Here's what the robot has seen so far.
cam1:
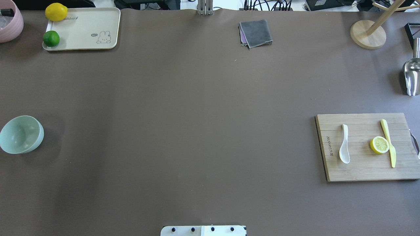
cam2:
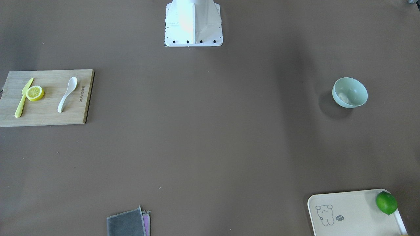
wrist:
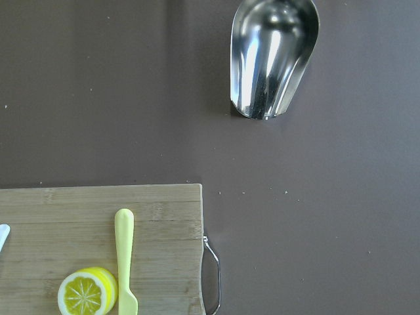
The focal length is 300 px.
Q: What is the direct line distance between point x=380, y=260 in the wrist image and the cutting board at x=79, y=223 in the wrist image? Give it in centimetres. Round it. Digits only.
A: 36
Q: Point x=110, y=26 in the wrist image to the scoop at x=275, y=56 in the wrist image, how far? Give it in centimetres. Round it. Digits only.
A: 21
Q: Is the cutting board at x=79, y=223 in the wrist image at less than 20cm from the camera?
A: no
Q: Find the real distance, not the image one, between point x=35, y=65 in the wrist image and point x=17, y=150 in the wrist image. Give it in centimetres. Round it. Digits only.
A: 11
